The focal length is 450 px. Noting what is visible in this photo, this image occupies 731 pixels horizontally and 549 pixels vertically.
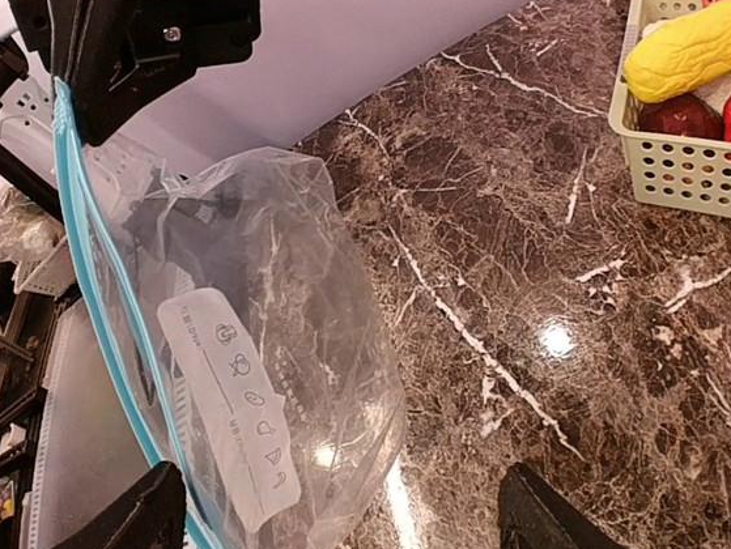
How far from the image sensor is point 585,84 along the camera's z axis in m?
0.408

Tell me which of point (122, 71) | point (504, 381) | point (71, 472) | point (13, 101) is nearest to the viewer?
point (122, 71)

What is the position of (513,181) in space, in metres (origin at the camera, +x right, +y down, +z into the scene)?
(0.137, -0.085, 0.392)

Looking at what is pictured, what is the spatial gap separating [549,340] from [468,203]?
159 millimetres

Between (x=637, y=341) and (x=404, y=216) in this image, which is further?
(x=404, y=216)

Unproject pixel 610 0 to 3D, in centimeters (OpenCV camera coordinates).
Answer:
(33.1, -35.9, 45.9)

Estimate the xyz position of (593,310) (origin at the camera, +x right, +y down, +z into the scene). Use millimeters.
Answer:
(163, 26, 292)

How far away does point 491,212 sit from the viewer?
15.23 inches

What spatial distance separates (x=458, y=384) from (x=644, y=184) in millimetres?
206

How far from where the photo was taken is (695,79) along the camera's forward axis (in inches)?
9.11

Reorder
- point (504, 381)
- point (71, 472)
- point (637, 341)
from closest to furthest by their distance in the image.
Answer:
point (637, 341), point (504, 381), point (71, 472)

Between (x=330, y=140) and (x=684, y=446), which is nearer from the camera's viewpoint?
(x=684, y=446)

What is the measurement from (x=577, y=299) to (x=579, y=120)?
7.69 inches

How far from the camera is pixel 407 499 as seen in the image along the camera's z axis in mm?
287

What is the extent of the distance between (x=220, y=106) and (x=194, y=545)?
0.563m

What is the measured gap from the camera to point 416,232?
1.375 feet

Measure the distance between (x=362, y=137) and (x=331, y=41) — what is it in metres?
0.157

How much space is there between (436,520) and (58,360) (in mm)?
755

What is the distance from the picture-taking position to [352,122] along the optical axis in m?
0.587

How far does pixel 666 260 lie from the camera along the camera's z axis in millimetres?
278

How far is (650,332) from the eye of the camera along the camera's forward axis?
0.261 meters

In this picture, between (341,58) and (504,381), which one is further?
(341,58)

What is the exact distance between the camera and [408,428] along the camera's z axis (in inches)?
12.49
